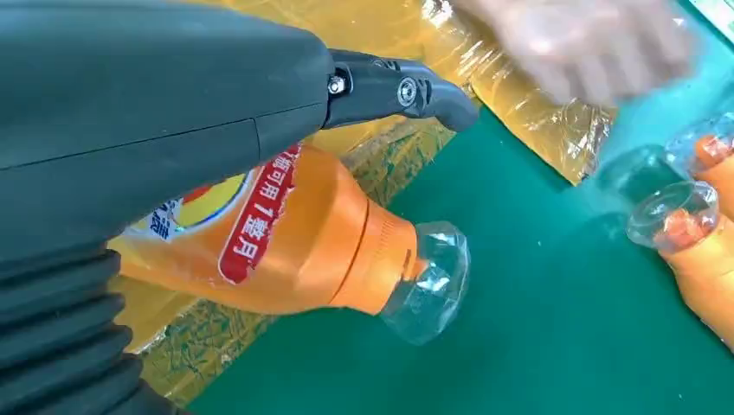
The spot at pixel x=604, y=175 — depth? About 13.5 inches.
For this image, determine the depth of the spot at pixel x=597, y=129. About 14.1 inches.
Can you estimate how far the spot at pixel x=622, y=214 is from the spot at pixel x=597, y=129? About 3.5 inches.
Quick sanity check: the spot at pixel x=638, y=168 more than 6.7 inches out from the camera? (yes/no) Yes.
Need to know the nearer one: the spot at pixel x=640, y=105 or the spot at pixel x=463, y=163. The spot at pixel x=463, y=163.
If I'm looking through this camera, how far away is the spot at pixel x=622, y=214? About 13.0 inches.
